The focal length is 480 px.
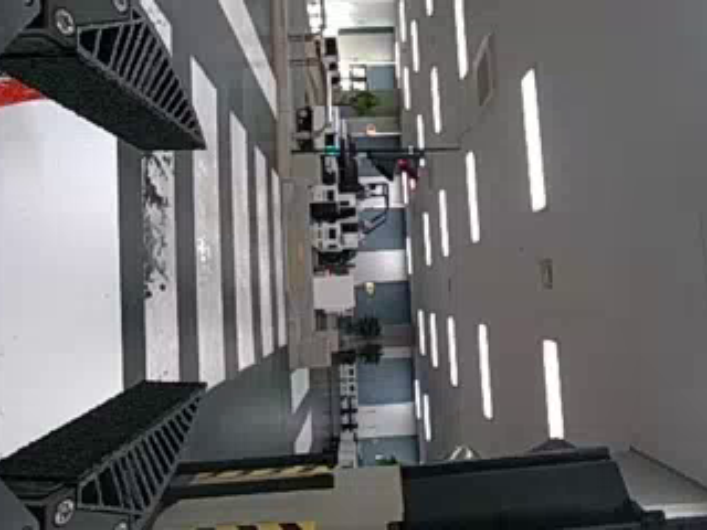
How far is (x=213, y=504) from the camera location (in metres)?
2.516

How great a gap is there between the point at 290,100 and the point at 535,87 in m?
3.754

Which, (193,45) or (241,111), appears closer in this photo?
(193,45)

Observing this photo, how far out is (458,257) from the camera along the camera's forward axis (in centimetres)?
778.9

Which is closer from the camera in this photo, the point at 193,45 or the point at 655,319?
the point at 655,319

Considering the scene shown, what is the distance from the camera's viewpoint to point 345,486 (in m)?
2.743

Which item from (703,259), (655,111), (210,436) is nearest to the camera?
(703,259)

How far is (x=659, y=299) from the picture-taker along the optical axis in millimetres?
2529

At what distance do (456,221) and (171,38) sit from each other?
5.749 m

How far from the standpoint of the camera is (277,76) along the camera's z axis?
668.3cm

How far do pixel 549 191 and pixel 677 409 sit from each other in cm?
209.1

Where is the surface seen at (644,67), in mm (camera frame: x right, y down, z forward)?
(1605, -1094, 2558)

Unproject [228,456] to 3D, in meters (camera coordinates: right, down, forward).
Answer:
(-0.934, 1.438, 3.644)

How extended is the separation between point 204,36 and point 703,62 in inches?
124.04

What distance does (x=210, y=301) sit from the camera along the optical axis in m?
3.433

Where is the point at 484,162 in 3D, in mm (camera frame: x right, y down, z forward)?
(1668, -1303, 6001)

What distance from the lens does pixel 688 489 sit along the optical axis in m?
2.254

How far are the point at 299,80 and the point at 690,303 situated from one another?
6.844 meters

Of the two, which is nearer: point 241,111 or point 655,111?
point 655,111

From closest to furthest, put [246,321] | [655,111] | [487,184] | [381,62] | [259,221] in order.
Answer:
[655,111] < [246,321] < [259,221] < [487,184] < [381,62]

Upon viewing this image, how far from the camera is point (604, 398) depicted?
3.209 metres

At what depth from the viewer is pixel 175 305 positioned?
2.792 m

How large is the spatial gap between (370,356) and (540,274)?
11.457 meters
